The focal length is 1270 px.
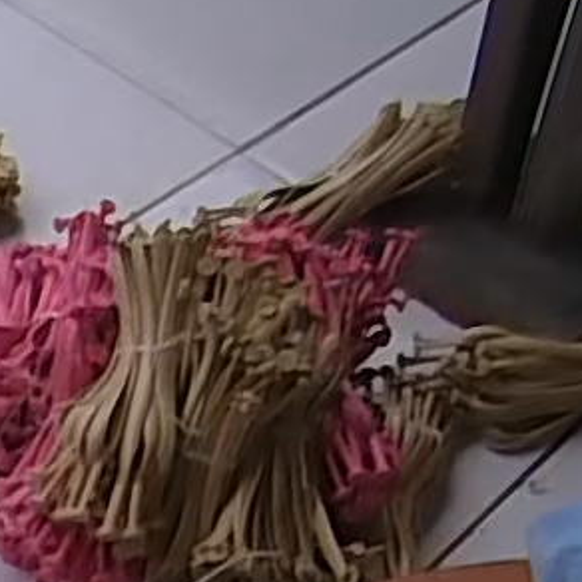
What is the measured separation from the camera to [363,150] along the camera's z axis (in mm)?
999

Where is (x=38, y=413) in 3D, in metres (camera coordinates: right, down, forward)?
(-0.163, 0.079, 0.818)

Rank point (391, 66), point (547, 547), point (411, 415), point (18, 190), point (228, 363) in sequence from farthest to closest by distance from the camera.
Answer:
point (391, 66)
point (18, 190)
point (411, 415)
point (228, 363)
point (547, 547)

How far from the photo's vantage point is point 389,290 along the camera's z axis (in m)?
0.92

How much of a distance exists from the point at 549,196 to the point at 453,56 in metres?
0.31

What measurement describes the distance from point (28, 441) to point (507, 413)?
1.108ft

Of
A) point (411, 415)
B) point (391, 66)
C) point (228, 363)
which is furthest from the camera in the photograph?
point (391, 66)

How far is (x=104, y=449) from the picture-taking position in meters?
0.73

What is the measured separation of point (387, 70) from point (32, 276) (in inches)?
17.89

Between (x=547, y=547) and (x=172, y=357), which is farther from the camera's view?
(x=172, y=357)

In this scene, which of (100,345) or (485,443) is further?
(485,443)

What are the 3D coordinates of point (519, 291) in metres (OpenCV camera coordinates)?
(0.176, 0.001, 0.995)

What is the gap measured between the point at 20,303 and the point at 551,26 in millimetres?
426

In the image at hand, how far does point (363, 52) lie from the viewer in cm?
215.4

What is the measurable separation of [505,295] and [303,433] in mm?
278

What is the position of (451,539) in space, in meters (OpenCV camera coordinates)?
(0.110, 0.170, 0.875)

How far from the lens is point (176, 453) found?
0.75 metres

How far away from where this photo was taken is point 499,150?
976 mm

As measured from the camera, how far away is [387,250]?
909 mm

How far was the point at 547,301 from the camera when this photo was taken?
3.286 ft

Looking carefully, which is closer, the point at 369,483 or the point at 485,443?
the point at 369,483

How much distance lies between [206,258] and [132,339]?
0.08m

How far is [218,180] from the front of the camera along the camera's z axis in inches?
43.76
